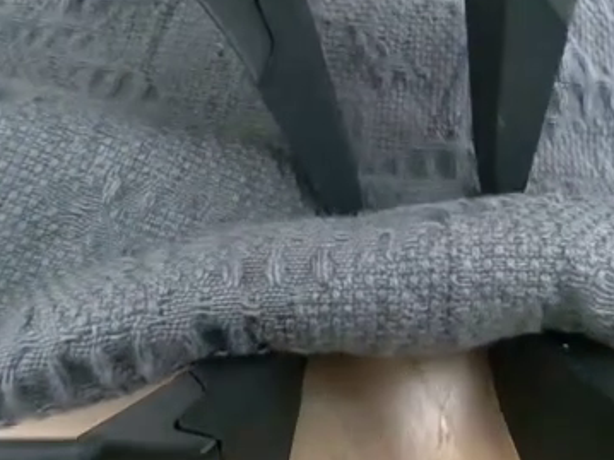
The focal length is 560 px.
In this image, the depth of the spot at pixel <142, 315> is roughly 8.3 centimeters.
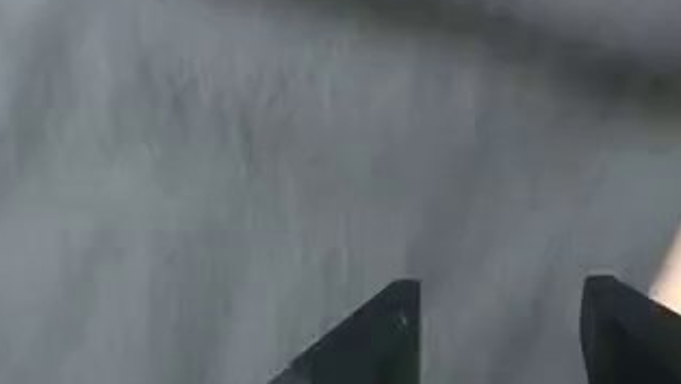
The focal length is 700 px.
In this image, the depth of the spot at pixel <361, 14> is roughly 16.2 centimeters.
